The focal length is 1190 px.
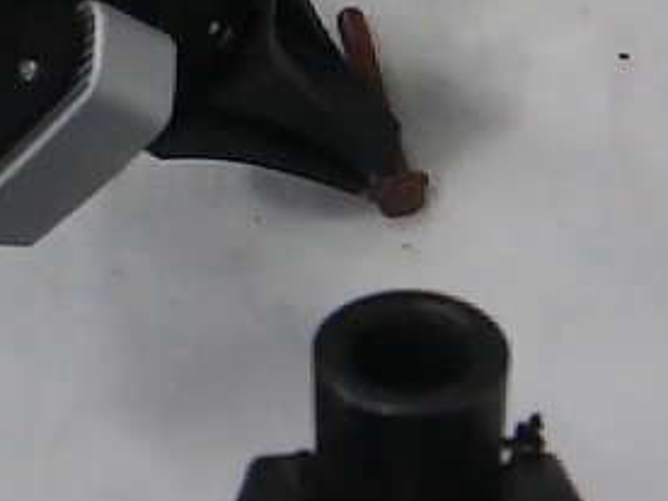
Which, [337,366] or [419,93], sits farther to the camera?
[419,93]

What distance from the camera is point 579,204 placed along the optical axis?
15.02 inches

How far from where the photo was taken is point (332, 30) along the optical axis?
0.417m

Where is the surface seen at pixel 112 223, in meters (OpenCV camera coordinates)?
(-0.077, -0.010, 0.423)

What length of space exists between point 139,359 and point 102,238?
45mm

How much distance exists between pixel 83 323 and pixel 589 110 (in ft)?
0.613

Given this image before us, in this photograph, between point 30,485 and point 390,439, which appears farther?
point 30,485

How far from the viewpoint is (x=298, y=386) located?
1.294ft

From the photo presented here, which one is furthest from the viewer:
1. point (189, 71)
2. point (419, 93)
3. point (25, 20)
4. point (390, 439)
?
point (419, 93)

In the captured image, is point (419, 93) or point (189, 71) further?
point (419, 93)

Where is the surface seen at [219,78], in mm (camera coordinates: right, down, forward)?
(-29, -43, 298)

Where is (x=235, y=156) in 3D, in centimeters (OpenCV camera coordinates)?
(-2.6, -2.5, 31.6)

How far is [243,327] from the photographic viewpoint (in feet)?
1.323

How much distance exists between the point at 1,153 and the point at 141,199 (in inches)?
6.39

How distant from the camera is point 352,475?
0.103 meters

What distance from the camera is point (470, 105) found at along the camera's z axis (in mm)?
398

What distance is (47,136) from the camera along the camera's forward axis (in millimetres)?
253

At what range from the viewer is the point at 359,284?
39.5 centimetres

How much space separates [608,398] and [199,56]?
166 mm

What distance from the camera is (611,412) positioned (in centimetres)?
36.7

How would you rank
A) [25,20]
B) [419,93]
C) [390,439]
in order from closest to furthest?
[390,439]
[25,20]
[419,93]

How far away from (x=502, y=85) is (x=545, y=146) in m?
0.026

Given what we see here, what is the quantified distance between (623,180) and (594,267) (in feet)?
0.098
